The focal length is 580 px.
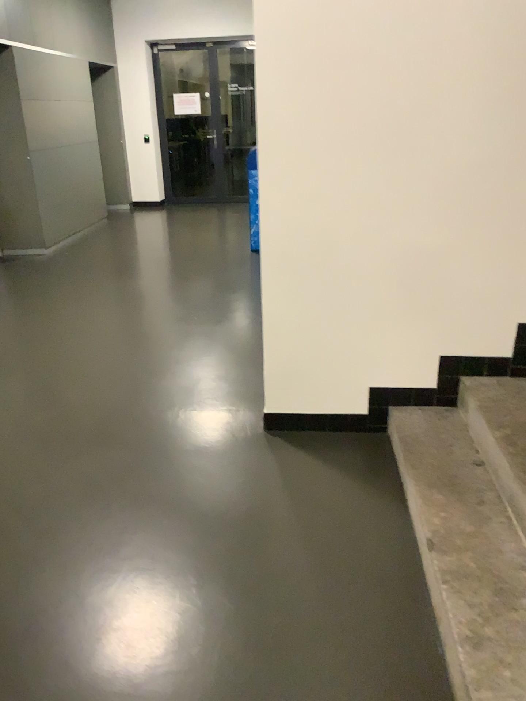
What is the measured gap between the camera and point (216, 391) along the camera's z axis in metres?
3.21

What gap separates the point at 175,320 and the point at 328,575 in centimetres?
271

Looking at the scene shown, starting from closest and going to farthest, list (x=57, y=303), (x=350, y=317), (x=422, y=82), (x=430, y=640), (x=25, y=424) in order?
(x=430, y=640) → (x=422, y=82) → (x=350, y=317) → (x=25, y=424) → (x=57, y=303)

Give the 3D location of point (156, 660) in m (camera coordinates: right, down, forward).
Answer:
(-0.30, 0.89, 1.64)

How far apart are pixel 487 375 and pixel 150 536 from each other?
61.1 inches

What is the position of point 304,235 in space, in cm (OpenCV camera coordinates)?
(18, -44, 242)

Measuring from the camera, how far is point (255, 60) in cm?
228

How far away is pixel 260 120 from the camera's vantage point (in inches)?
89.6

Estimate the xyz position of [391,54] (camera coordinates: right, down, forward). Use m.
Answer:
(0.48, -1.06, 2.14)

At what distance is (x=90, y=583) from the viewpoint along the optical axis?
192cm

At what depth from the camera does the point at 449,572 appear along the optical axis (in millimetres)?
1729

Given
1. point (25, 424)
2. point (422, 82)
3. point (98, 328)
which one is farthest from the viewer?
point (98, 328)

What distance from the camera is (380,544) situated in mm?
2035

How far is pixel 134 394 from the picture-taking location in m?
3.20

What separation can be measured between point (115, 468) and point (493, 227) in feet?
6.15

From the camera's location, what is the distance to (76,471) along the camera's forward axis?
252cm

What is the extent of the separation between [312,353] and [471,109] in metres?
1.16

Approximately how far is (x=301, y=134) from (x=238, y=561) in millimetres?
1601

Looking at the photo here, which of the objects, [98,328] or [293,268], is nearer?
[293,268]

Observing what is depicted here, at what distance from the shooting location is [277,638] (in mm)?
1700

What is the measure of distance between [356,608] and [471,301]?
4.39 feet

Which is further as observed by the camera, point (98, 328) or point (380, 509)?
point (98, 328)
